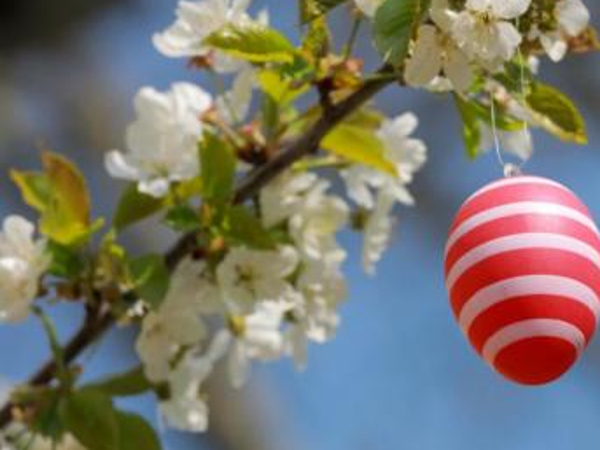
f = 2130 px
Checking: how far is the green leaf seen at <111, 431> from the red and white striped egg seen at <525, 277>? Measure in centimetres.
13.4 cm
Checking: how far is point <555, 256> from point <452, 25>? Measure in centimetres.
7.1 cm
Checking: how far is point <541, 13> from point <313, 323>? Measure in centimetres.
13.3 cm
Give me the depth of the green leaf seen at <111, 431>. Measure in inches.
24.6 in
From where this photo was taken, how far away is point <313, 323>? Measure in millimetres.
664 mm
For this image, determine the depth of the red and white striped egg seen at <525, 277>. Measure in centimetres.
59.0 cm
